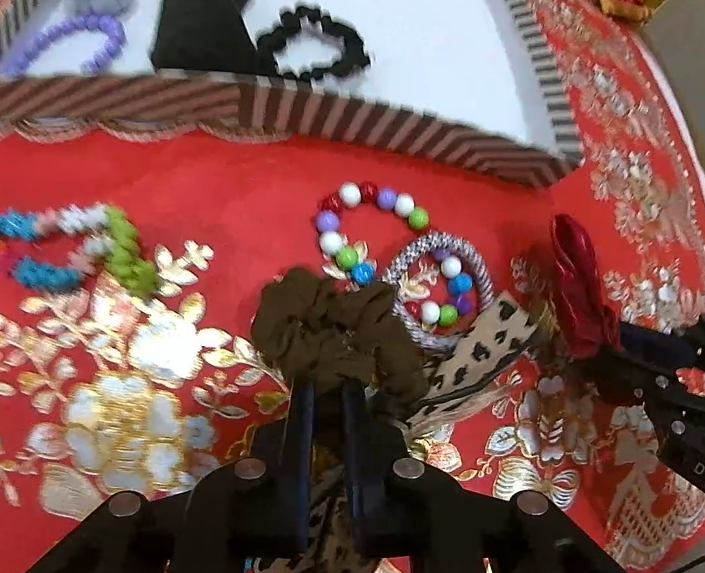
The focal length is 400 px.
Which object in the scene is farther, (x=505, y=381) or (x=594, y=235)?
(x=594, y=235)

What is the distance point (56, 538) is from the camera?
0.109 meters

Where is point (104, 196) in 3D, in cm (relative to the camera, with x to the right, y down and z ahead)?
(-10.8, -4.0, 15.0)

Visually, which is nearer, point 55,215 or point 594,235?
point 55,215

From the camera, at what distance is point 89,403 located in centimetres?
13.0

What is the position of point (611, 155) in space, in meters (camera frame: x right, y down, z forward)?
(0.216, -0.109, 0.272)

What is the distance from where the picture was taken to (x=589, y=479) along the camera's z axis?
192mm

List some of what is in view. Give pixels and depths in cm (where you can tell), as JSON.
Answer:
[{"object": "leopard-print bow", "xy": [486, 342], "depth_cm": 15.4}, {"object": "olive-brown scrunchie", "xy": [329, 326], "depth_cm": 14.7}, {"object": "purple bead bracelet", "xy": [70, 42]}, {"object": "striped-rim tray", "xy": [263, 104], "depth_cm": 15.7}, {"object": "black scrunchie", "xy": [312, 42], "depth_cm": 20.0}, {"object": "red embroidered cloth", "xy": [197, 182], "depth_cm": 16.4}]

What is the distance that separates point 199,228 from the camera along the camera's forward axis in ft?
0.525

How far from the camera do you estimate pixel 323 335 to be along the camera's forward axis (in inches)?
5.55

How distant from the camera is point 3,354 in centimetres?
12.1

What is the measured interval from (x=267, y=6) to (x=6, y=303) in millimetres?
216

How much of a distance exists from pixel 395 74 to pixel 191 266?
15.7 centimetres

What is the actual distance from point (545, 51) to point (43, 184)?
0.307 meters

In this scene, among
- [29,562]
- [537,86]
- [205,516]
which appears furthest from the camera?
[537,86]

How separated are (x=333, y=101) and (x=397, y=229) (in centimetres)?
6.6

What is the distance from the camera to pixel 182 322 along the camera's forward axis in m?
0.149

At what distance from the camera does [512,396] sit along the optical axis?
187 millimetres
